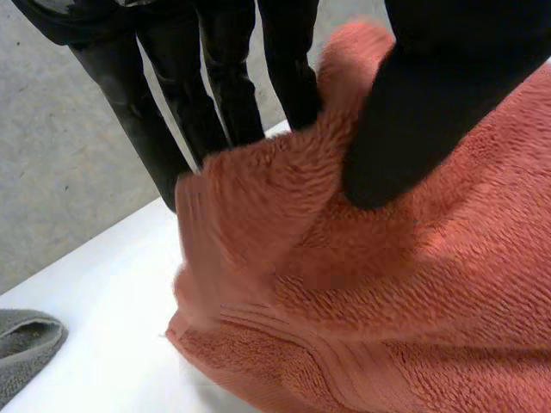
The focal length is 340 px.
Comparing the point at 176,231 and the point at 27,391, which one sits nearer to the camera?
the point at 27,391

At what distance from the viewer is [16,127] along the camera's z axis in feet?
1.75

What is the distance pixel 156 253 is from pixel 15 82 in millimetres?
376

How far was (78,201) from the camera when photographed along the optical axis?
59.8 centimetres

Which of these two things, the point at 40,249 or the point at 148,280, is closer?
the point at 148,280

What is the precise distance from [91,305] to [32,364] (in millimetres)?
83

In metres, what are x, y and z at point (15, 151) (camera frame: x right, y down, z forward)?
(-0.420, -0.094, 0.538)

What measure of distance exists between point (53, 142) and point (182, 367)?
0.50 metres

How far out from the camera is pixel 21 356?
294 mm

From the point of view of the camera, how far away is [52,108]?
554 millimetres

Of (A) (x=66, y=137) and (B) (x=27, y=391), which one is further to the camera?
(A) (x=66, y=137)

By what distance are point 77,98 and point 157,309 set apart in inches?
17.44

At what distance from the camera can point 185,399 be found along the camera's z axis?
21.3cm

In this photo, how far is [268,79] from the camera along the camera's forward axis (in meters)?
0.74

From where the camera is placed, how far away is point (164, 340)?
269 mm

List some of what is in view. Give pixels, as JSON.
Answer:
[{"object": "towel", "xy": [387, 300]}]

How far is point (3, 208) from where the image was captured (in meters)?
0.55

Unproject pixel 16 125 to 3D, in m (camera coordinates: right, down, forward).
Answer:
(-0.414, -0.134, 0.534)
